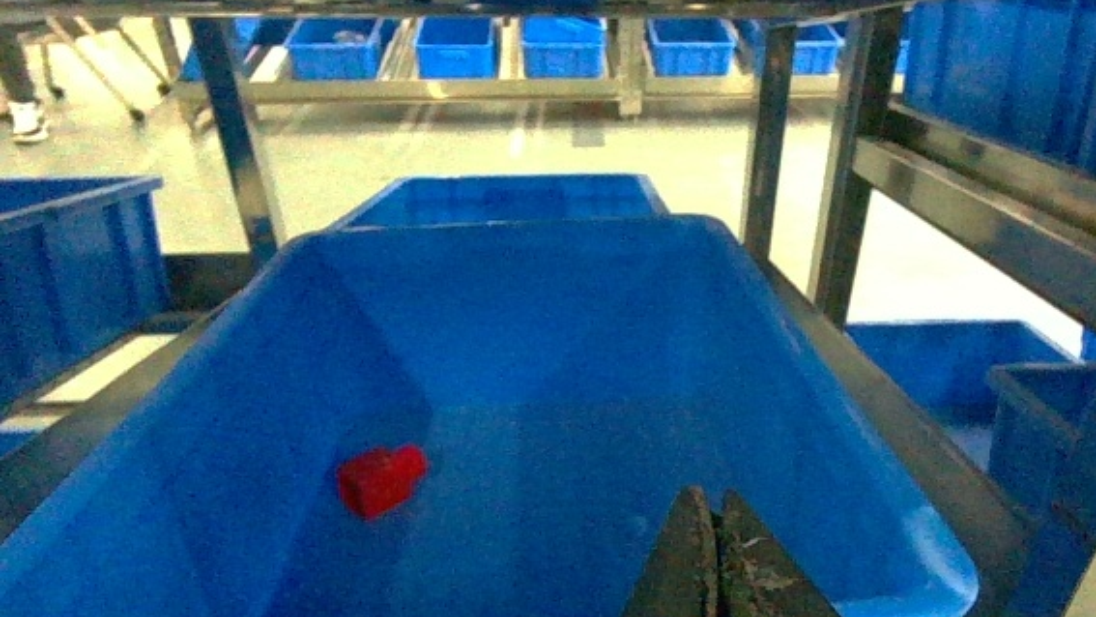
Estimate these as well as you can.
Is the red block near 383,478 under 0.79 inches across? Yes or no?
No
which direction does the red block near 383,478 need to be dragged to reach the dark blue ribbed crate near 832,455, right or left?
Right
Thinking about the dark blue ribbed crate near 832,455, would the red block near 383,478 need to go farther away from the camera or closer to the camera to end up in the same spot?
Closer
